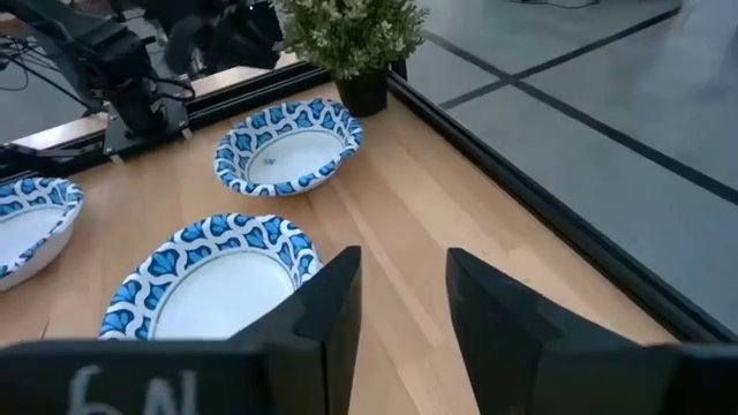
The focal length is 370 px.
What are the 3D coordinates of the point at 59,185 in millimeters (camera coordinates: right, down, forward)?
(-396, -30, 475)

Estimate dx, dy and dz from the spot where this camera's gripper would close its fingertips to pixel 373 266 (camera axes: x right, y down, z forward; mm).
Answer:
(-3, 39, 254)

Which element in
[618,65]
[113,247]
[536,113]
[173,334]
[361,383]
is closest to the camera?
[361,383]

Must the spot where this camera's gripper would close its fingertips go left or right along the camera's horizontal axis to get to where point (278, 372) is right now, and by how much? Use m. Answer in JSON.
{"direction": "left", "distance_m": 0.020}

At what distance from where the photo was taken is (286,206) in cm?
44.1

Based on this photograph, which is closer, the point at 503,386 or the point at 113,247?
the point at 503,386

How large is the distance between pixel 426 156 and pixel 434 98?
6.205ft

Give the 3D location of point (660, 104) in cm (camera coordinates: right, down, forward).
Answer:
(150.9, -53.0, 187.7)

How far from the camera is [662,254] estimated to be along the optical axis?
1.29 m

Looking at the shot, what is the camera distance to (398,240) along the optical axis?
38.2 centimetres

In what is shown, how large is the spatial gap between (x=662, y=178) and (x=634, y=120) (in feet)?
1.42

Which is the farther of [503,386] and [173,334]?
[173,334]

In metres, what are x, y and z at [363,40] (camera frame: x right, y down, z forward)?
(-0.002, -0.196, 0.432)

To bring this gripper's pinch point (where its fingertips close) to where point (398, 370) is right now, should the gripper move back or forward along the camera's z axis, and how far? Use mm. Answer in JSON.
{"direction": "forward", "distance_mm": 181}

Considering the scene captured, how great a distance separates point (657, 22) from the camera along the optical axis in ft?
8.19

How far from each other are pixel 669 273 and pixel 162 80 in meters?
1.56

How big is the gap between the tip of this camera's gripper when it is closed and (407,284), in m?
0.24

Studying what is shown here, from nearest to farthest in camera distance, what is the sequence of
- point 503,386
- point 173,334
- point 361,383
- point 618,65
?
point 503,386 < point 361,383 < point 173,334 < point 618,65

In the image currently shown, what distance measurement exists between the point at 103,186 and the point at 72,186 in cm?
6.6

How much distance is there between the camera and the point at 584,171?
1631mm

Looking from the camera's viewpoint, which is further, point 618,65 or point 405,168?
point 618,65

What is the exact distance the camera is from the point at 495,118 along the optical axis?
200.2 centimetres

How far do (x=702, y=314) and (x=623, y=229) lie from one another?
1.33m

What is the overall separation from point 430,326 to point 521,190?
179mm

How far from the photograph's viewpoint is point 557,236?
1.166 feet

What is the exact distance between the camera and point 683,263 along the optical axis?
1259mm

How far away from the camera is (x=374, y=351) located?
304 millimetres
